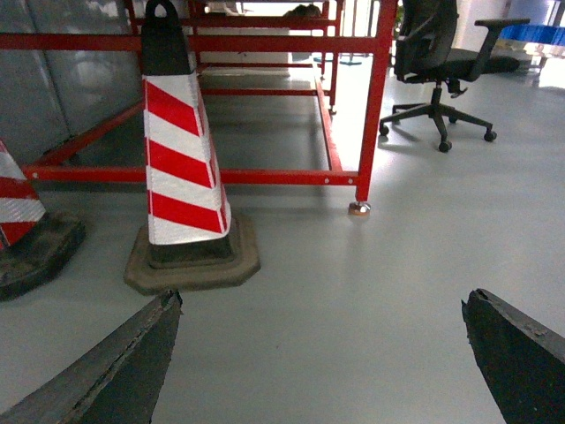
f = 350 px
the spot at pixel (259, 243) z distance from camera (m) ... 1.12
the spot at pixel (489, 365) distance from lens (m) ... 0.09
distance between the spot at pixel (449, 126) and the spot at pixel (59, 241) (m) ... 2.17
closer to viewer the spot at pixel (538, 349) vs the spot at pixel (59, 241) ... spot at pixel (538, 349)
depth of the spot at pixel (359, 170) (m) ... 1.20
